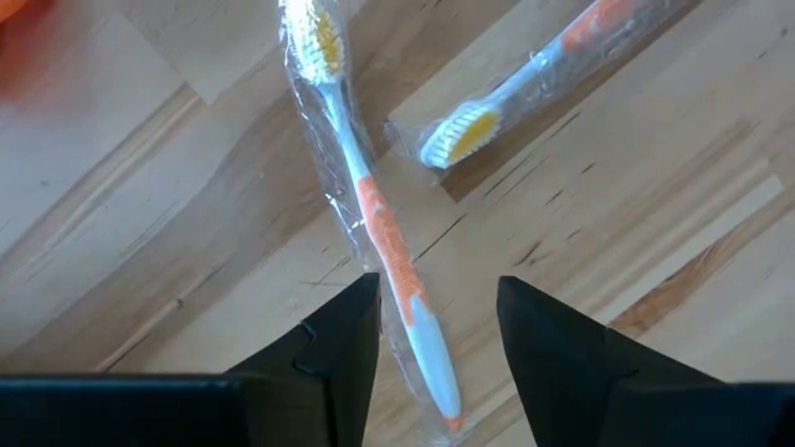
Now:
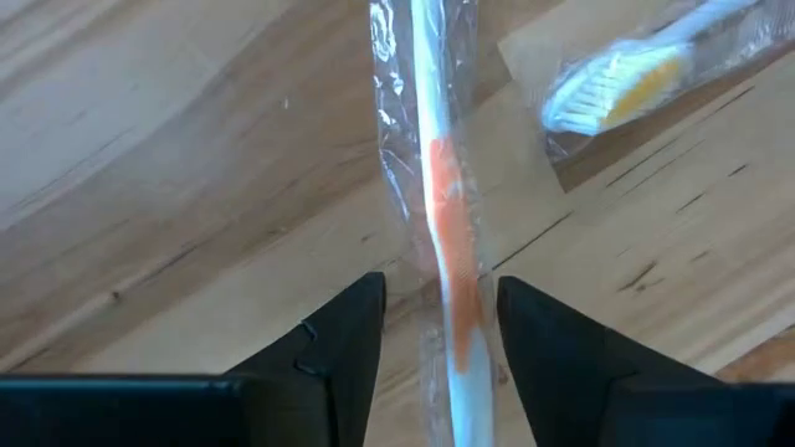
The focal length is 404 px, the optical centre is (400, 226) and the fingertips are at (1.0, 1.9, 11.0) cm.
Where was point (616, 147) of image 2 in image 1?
[486, 167]
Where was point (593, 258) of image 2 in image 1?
[488, 244]
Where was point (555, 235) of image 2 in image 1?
[457, 231]
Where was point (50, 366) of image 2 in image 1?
[148, 348]
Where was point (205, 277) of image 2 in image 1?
[229, 286]
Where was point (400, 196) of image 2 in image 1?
[342, 219]
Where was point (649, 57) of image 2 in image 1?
[477, 115]
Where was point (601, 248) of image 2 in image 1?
[492, 236]
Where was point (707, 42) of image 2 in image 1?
[510, 102]
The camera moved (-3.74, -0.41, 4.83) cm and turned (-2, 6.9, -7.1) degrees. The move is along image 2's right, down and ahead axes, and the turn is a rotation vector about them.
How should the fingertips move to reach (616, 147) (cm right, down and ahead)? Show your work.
Match in image 1: (486, 167)
Lens distortion: small
Corrected for the turn = (486, 167) rotated by (2, -6.9, 7.1) degrees = (444, 162)
Shift in x = 444 - 616 = -172 px
Pixels from centre = 444 - 400 = 44 px
Depth = (focal length * move right - pixels from centre * move ahead) / shift = (404 * (-3.74) - 44 * 4.83) / (-172) = (-1510.96 - 212.52) / (-172) = -1723.48 / (-172) = 10.0 cm
Right of the camera = (x - centre x) * depth / focal length = (616 - 400) * 10.0 / 404 = 5.3 cm
Down from the camera = (y - centre y) * depth / focal length = (147 - 226) * 10.0 / 404 = -2.0 cm
From the fingertips = (right, down, depth) - fingertips = (5.3, -2.0, 10.0) - (1.0, 1.9, 11.0) = (4.3, -3.9, -1.0) cm
Between the fingers? no
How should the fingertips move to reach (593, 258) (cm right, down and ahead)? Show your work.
Match in image 1: (488, 244)
Lens distortion: small
Corrected for the turn = (488, 244) rotated by (2, -6.9, 7.1) degrees = (436, 237)
Shift in x = 436 - 593 = -157 px
Pixels from centre = 436 - 400 = 36 px
Depth = (focal length * move right - pixels from centre * move ahead) / shift = (404 * (-3.74) - 36 * 4.83) / (-157) = (-1510.96 - 173.88) / (-157) = -1684.84 / (-157) = 10.7 cm
Right of the camera = (x - centre x) * depth / focal length = (593 - 400) * 10.7 / 404 = 5.1 cm
Down from the camera = (y - centre y) * depth / focal length = (258 - 226) * 10.7 / 404 = 0.8 cm
From the fingertips = (right, down, depth) - fingertips = (5.1, 0.8, 10.7) - (1.0, 1.9, 11.0) = (4.1, -1.1, -0.3) cm
Between the fingers? maybe
